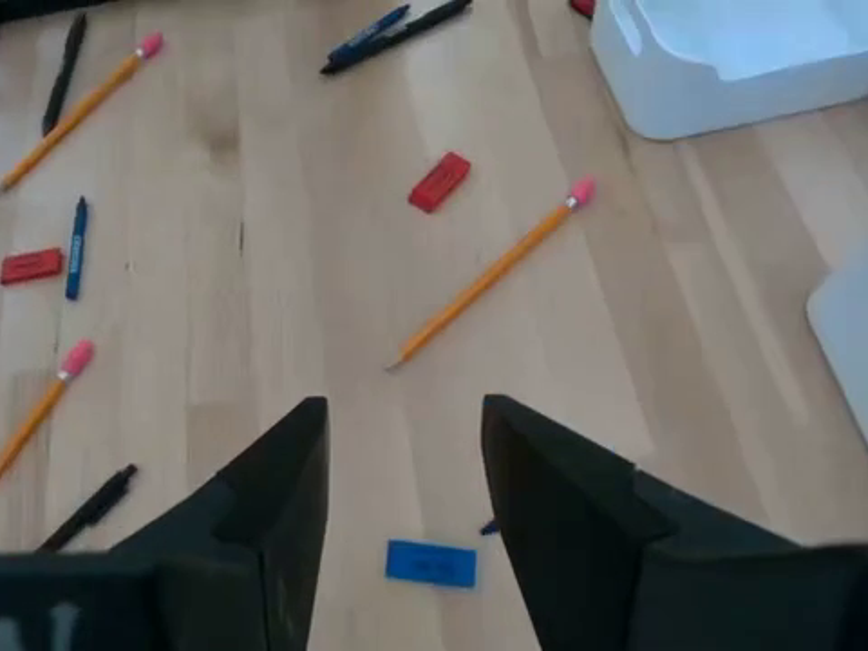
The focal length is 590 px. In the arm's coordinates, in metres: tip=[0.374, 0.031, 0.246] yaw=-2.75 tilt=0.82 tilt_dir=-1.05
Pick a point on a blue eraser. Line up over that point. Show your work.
Blue eraser: at (431, 561)
Spot straight below the gripper: (433, 547)
Error right in the picture ≈ -0.002 m
Error up in the picture ≈ -0.007 m
Picture right, in the arm's axes = (cos(yaw), sin(yaw)) = (cos(-2.75), sin(-2.75)) = (-0.924, -0.382)
Picture up, in the arm's axes = (-sin(yaw), cos(yaw)) = (0.382, -0.924)
Move = error right * picture right + error up * picture up = -0.002 * (-0.924, -0.382) + (-0.007) * (0.382, -0.924) = (-0.001, 0.007) m
Goal = tip + move = (0.374, 0.031) + (-0.001, 0.007) = (0.373, 0.038) m
Distance to move = sqrt((-0.001)^2 + 0.007^2) = 0.007 m
Lined up already (within 0.02 m)? 0.007 < 0.02, so yes
